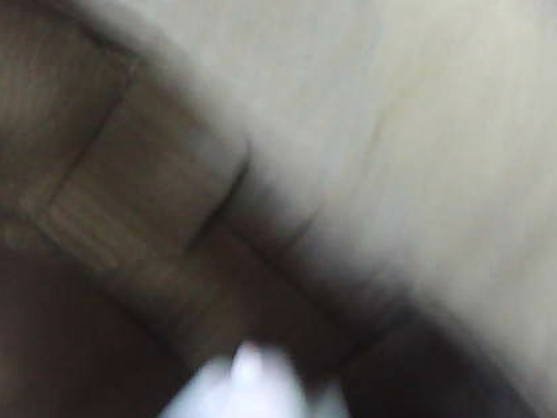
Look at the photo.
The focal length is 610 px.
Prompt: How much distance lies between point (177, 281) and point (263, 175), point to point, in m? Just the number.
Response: 0.05

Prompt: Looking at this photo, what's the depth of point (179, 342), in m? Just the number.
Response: 0.24

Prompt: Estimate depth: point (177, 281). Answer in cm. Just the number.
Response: 24

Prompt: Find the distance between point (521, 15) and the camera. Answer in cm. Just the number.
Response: 9

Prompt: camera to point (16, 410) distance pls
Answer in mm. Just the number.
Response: 147

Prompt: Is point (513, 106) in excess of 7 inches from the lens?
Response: no

